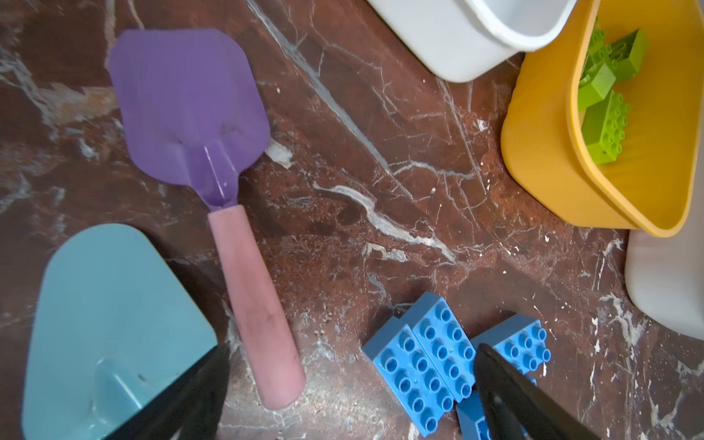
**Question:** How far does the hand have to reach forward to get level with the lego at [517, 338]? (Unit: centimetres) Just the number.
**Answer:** 7.2

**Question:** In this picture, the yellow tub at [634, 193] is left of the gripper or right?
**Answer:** right

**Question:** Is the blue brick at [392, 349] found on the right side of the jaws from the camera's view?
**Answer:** Yes.

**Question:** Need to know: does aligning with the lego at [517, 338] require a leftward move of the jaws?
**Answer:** No.

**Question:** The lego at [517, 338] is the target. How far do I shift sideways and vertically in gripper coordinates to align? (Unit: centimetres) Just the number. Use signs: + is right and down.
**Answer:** 13.3, 7.8

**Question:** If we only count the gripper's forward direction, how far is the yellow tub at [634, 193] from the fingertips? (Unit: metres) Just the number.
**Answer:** 0.155

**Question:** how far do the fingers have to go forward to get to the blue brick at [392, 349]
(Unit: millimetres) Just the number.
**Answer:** 44

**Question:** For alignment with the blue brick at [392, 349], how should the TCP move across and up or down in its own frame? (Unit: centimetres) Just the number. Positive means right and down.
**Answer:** 2.8, 5.2

